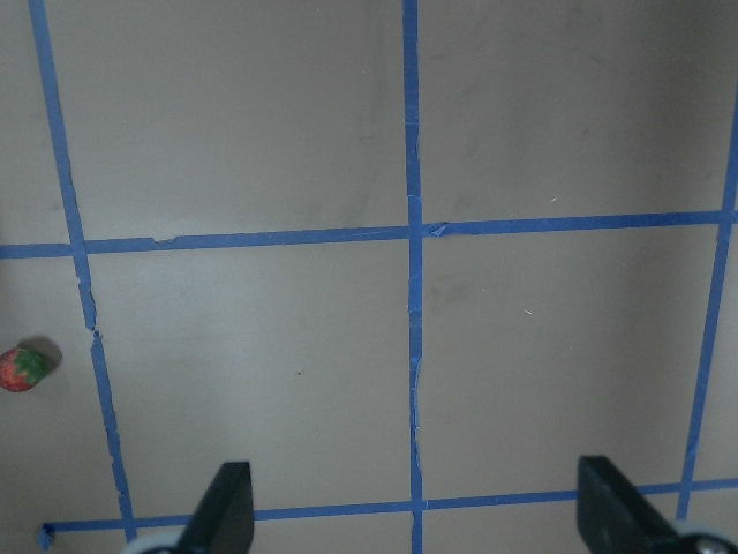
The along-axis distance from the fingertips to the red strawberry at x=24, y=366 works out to 0.214 metres.
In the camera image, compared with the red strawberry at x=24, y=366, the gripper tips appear lower.
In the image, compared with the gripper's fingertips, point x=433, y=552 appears lower.
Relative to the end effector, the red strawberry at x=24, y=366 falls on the left.
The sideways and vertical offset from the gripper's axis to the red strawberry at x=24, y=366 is 0.260 metres left and 0.027 metres down.
